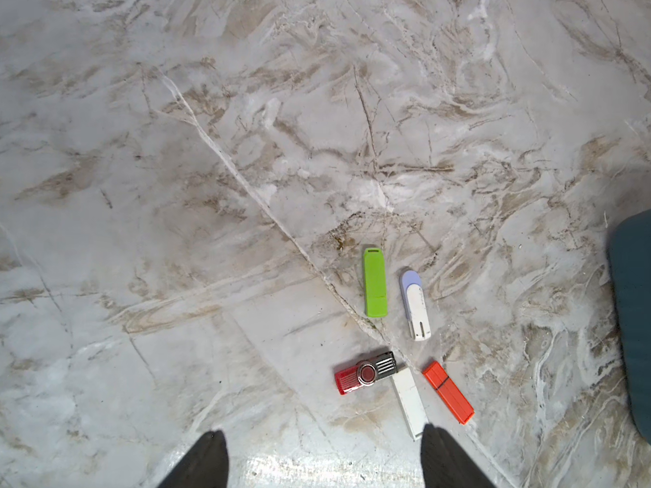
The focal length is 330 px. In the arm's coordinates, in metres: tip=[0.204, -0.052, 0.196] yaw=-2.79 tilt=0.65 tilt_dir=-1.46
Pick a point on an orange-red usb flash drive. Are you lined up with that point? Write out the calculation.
Orange-red usb flash drive: at (443, 385)
Spot straight below the gripper: (286, 360)
Gap right in the picture ≈ 0.138 m
Gap up in the picture ≈ -0.023 m
Picture right, in the arm's axes = (cos(yaw), sin(yaw)) = (cos(-2.79), sin(-2.79)) = (-0.939, -0.344)
Picture up, in the arm's axes = (-sin(yaw), cos(yaw)) = (0.344, -0.939)
Move = gap right × picture right + gap up × picture up = 0.138 × (-0.939, -0.344) + (-0.023) × (0.344, -0.939) = (-0.137, -0.026) m
Goal = tip + move = (0.204, -0.052) + (-0.137, -0.026) = (0.067, -0.078) m
Length of the move = √((-0.137)² + (-0.026)²) = 0.139 m
Lined up (within 0.02 m)? 0.139 ≥ 0.02, so no
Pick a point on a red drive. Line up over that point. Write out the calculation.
Red drive: at (375, 368)
Spot straight below the gripper: (286, 360)
Gap right in the picture ≈ 0.074 m
Gap up in the picture ≈ -0.007 m
Picture right, in the arm's axes = (cos(yaw), sin(yaw)) = (cos(-2.79), sin(-2.79)) = (-0.939, -0.344)
Picture up, in the arm's axes = (-sin(yaw), cos(yaw)) = (0.344, -0.939)
Move = gap right × picture right + gap up × picture up = 0.074 × (-0.939, -0.344) + (-0.007) × (0.344, -0.939) = (-0.072, -0.019) m
Goal = tip + move = (0.204, -0.052) + (-0.072, -0.019) = (0.132, -0.071) m
Length of the move = √((-0.072)² + (-0.019)²) = 0.074 m
Lined up to begin with (within 0.02 m)? 0.074 ≥ 0.02, so no
